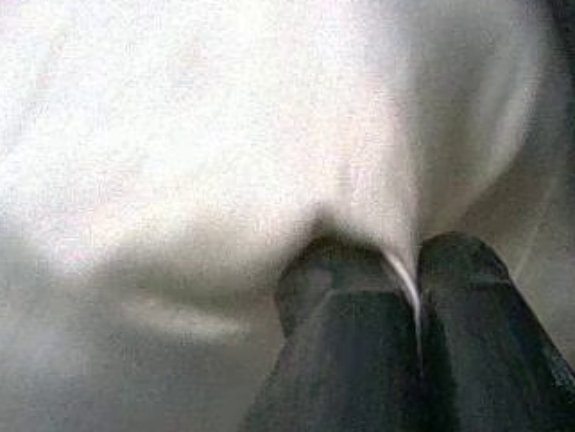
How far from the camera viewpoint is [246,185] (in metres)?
0.093

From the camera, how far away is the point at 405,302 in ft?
0.252

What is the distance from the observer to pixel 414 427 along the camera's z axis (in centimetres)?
6.1

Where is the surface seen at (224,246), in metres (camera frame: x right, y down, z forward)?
(-0.008, 0.004, 0.092)

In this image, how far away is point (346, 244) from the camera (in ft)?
0.281

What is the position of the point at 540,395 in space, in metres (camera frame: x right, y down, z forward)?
(0.022, 0.015, 0.061)

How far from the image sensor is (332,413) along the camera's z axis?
61mm

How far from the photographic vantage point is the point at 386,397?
2.46 inches

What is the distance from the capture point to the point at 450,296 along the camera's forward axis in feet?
0.244

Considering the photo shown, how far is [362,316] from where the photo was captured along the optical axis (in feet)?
0.237

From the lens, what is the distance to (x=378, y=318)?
0.072 metres

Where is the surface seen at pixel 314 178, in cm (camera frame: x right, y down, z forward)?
(0.3, -0.5, 8.8)
